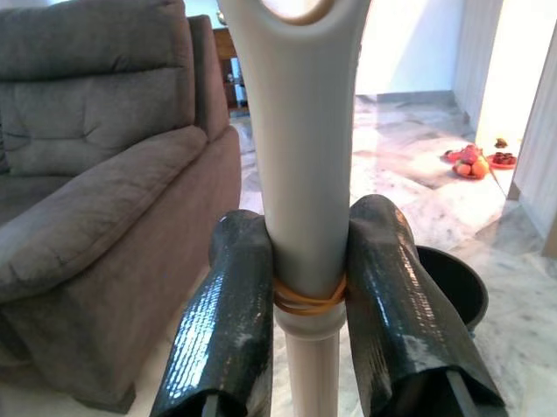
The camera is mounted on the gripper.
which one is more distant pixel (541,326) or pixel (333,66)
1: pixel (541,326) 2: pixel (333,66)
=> 1: pixel (541,326)
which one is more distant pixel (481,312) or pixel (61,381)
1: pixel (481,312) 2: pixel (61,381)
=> 2: pixel (61,381)
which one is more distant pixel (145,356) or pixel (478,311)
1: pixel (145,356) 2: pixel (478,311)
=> 1: pixel (145,356)
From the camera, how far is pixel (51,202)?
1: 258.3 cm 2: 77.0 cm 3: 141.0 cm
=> 2: 77.0 cm
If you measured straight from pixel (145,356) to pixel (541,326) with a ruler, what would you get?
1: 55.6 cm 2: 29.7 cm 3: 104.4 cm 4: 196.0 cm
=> 3: 104.4 cm
